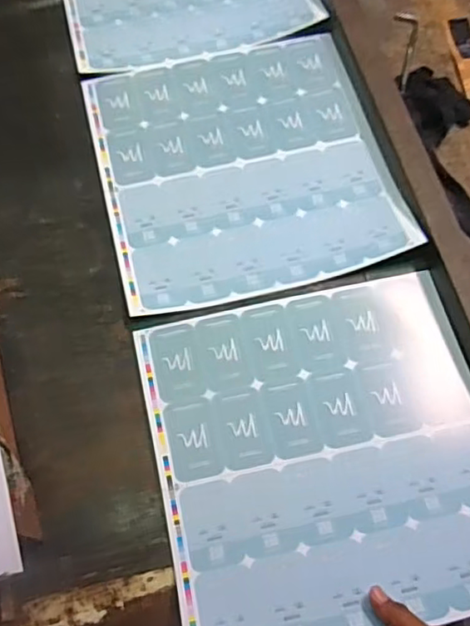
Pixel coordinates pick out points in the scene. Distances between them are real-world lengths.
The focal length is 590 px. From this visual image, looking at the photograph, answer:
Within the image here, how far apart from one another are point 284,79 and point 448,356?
0.462m

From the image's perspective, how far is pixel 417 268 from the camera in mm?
745

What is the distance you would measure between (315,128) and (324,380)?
14.55 inches

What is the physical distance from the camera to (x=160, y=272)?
73.8 cm

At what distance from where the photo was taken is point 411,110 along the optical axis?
82.9cm

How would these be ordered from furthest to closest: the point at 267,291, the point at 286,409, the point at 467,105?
1. the point at 467,105
2. the point at 267,291
3. the point at 286,409

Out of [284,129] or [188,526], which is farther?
[284,129]

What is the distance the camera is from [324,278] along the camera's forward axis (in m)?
0.733

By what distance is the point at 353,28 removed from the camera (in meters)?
0.888

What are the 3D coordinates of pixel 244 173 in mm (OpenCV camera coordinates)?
(12, -175, 811)

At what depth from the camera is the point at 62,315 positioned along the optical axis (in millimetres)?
719

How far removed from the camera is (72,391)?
2.191 feet

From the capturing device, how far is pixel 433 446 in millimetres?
614

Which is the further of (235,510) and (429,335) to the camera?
(429,335)

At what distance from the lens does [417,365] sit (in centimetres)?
67.4

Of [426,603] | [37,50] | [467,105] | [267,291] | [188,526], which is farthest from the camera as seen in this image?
[37,50]

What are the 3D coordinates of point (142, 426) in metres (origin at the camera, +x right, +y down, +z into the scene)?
(-0.103, 0.127, 0.644)

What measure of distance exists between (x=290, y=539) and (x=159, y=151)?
535 millimetres

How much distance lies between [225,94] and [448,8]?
1.192 ft

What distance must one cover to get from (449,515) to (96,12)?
0.858 metres

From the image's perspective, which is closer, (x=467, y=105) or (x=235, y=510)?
(x=235, y=510)

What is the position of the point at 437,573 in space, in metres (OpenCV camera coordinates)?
(0.187, 0.240, 0.515)

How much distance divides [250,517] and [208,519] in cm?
4.4
